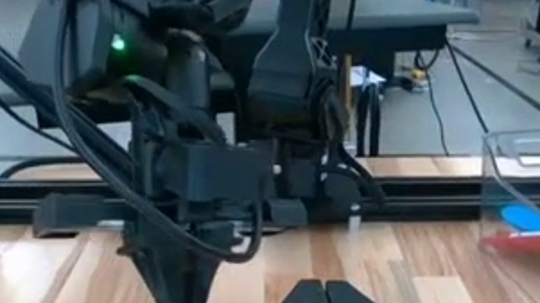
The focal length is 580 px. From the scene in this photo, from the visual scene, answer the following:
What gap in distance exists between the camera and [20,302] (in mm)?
481

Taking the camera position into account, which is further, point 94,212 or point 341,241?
point 341,241

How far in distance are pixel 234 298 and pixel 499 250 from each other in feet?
0.84

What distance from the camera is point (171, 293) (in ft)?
1.21

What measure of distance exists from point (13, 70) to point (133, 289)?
0.24 meters

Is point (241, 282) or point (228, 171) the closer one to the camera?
point (228, 171)

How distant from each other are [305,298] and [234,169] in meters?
0.26

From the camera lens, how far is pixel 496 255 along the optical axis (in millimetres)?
547

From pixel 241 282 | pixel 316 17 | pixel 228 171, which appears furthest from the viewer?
pixel 316 17

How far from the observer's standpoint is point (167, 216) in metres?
0.37

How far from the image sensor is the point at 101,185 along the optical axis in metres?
0.66

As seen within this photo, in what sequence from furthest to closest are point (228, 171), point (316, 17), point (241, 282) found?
point (316, 17), point (241, 282), point (228, 171)

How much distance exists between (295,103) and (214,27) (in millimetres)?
183

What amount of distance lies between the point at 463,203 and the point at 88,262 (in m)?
0.39

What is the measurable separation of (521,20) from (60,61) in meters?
5.63

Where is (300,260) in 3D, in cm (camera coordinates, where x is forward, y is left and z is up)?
(54.3, -2.9, -10.3)

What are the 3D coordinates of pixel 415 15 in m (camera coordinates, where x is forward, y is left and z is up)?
(1.014, -0.246, 0.229)

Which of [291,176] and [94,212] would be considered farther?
[291,176]

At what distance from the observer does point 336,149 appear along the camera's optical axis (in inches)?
24.25

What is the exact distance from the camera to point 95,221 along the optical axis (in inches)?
13.72

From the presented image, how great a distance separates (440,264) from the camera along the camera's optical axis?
1.766ft

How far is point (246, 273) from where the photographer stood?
524 millimetres

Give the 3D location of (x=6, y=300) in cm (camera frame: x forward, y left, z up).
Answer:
(48.4, 22.4, -12.7)
